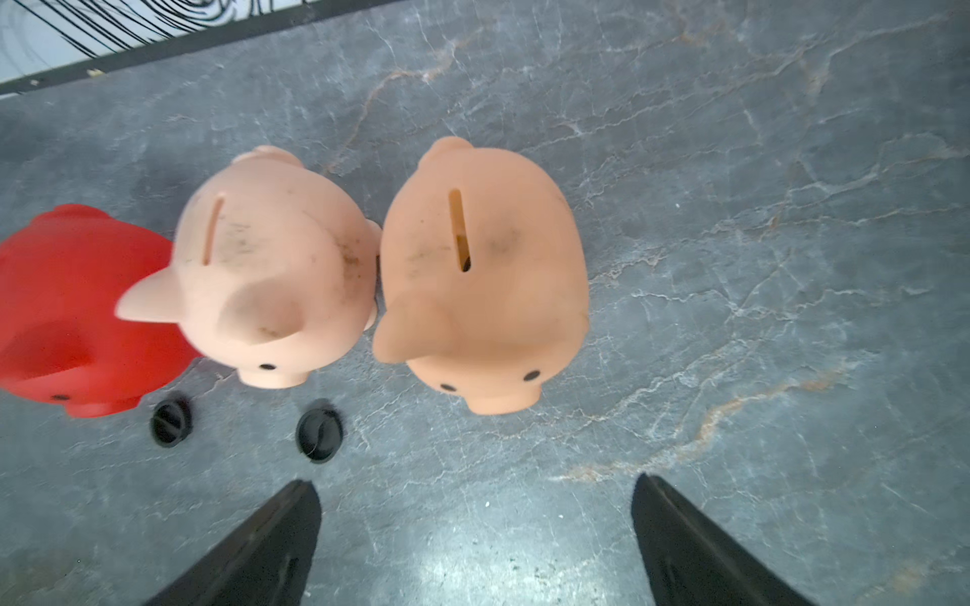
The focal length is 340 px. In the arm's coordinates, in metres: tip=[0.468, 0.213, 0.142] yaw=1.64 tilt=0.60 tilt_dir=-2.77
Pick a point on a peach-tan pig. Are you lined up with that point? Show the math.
Peach-tan pig: at (483, 273)
Spot straight below the gripper: (522, 408)
Offset right in the picture ~ -0.008 m
Offset up in the picture ~ 0.064 m
Picture right, in the arm's axes = (cos(yaw), sin(yaw)) = (cos(1.64), sin(1.64)) = (-0.069, 0.998)
Picture up, in the arm's axes = (-sin(yaw), cos(yaw)) = (-0.998, -0.069)
Move = offset right * picture right + offset up * picture up = -0.008 * (-0.069, 0.998) + 0.064 * (-0.998, -0.069) = (-0.063, -0.012) m
New position = tip + move = (0.468, 0.213) + (-0.063, -0.012) = (0.405, 0.201) m
Length of the move = sqrt((-0.063)**2 + (-0.012)**2) = 0.064 m
Lined up (within 0.02 m)? 0.064 >= 0.02, so no
